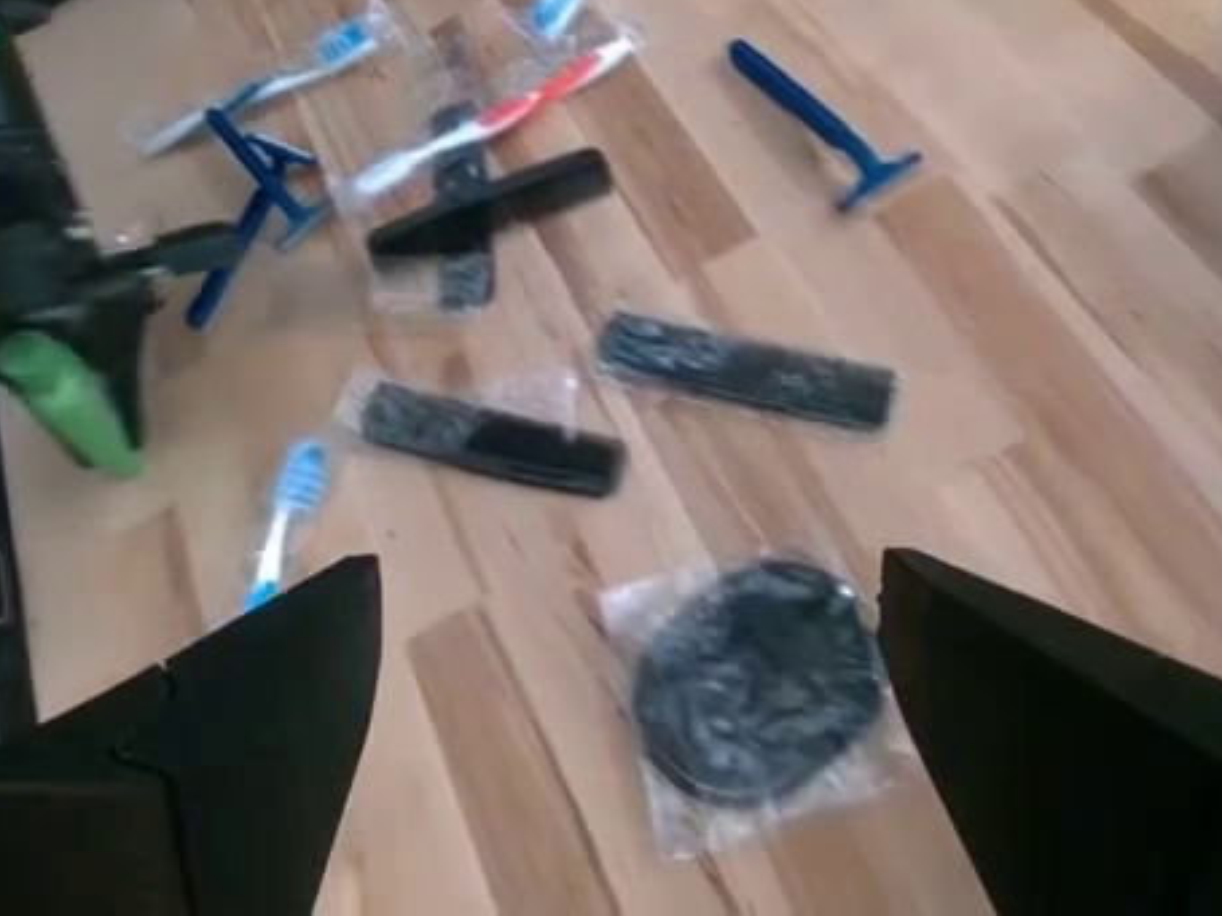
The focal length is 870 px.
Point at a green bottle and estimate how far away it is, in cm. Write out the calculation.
Position in the image: (41, 366)
Edge pixels: (50, 428), (100, 379)
Size in pixels = sqrt((100 - 50)^2 + (428 - 379)^2) = 70 px
Physical size: about 3.1 cm
Distance = focal length * physical size / size in pixels = 870 * 3.1 / 70 = 38.5 cm
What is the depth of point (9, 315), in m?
0.354
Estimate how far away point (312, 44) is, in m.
0.522
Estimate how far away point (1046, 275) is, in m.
0.351
